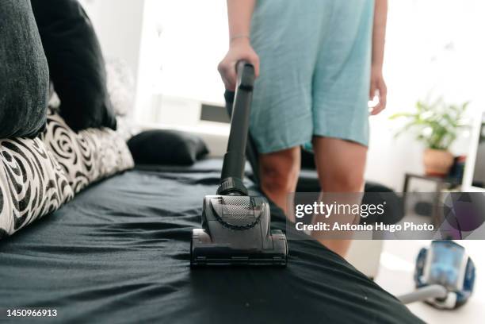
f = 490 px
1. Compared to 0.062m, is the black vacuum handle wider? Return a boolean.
false
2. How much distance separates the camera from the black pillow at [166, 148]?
Its depth is about 2.13m.
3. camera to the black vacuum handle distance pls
Estimated at 1.04m.
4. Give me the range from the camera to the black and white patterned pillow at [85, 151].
1.35m.
